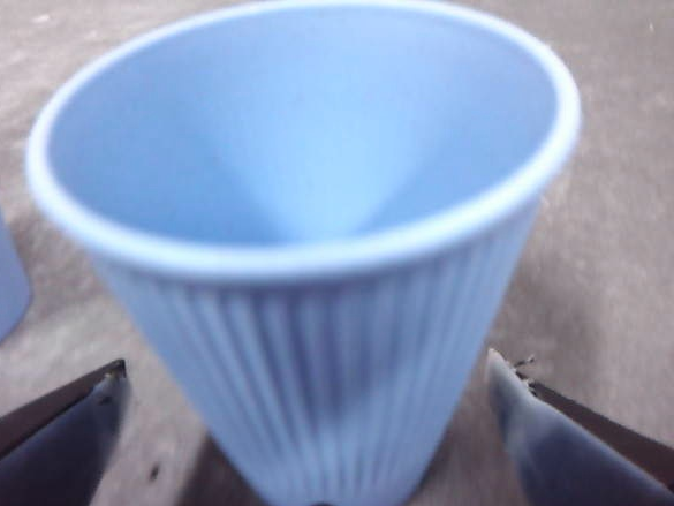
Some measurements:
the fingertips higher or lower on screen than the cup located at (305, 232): lower
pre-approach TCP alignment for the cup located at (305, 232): left 0.002 m / up 0.032 m
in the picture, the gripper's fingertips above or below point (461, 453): above
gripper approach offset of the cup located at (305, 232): 0.022 m
